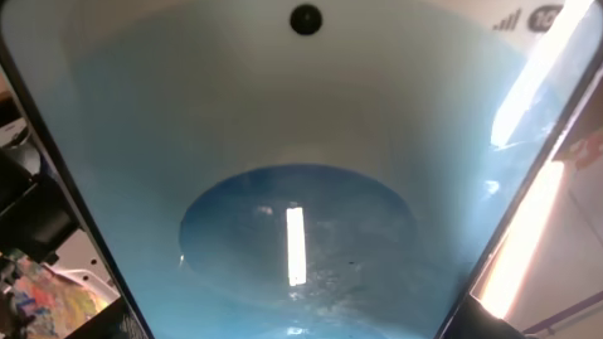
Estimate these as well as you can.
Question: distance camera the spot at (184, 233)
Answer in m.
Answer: 0.074m

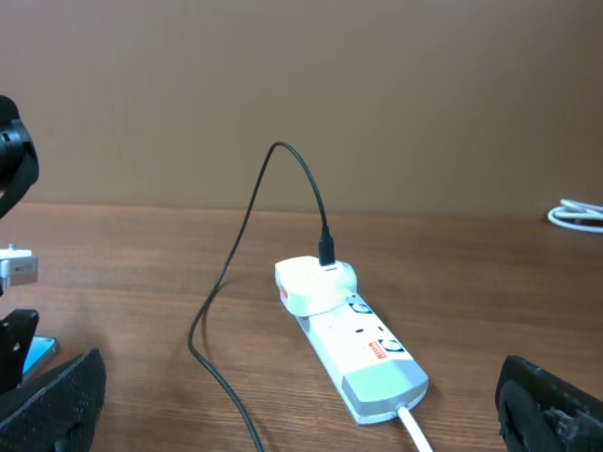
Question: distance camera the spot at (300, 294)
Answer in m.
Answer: 0.360m

